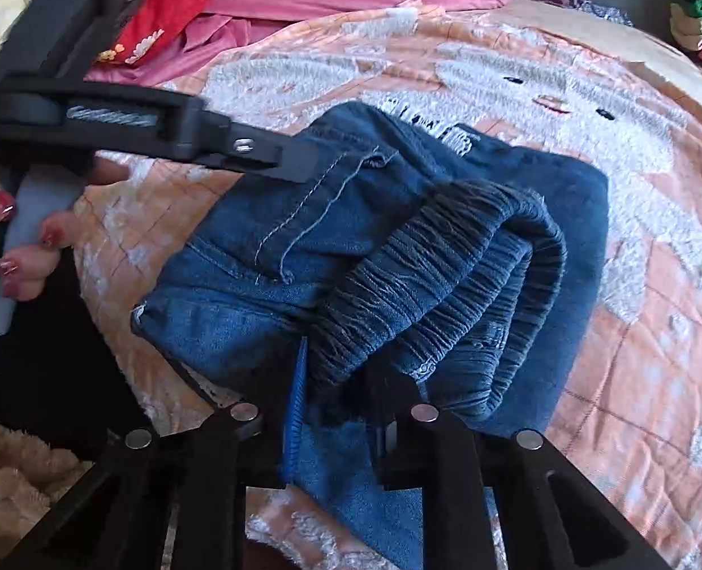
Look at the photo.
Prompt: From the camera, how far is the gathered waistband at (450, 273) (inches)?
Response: Around 4.5 inches.

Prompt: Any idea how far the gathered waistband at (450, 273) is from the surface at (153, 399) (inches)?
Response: Around 7.6 inches.

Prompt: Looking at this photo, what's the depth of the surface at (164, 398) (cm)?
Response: Around 18.1 centimetres.

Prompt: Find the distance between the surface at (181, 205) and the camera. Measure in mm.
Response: Around 237 millimetres.

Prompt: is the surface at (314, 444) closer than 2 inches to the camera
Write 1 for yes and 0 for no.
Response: 0

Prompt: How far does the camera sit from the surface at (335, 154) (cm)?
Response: Around 15.7 centimetres.

